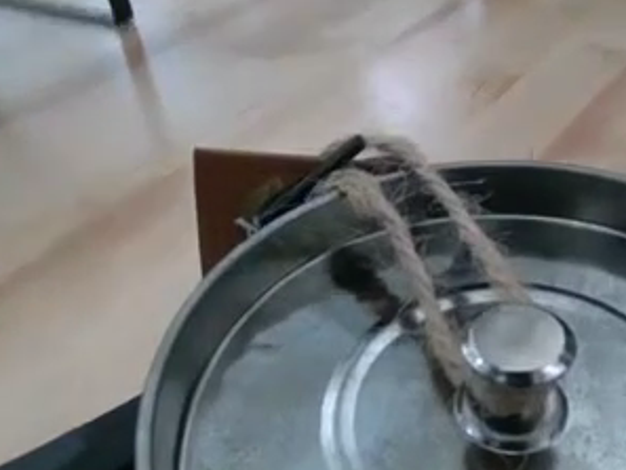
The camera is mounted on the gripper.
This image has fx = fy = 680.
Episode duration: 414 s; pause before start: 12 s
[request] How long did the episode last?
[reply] The episode lasted 414 s.
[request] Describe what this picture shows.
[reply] A round silver metal lid or pan with a shiny knob has a loop of twine running from the knob to its rim, with a brown flat piece behind it and a light wood floor beyond.
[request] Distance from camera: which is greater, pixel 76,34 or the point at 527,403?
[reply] Pixel 76,34.
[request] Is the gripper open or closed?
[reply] Can't tell; no gripper fingers are clearly visible
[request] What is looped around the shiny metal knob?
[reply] A piece of twine
